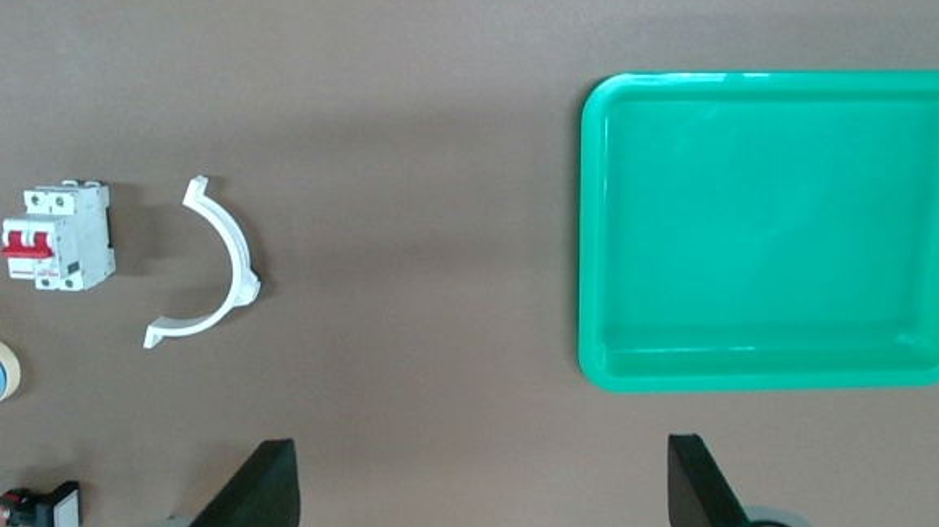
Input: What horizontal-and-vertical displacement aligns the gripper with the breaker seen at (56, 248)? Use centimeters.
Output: left: 32.3; up: 0.6
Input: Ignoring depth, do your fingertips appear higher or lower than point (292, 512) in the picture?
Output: higher
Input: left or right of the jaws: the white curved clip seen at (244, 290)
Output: left
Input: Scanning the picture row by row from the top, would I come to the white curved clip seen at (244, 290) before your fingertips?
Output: yes
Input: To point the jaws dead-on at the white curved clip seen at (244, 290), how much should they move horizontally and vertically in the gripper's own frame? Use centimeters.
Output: left: 21.5; down: 3.9
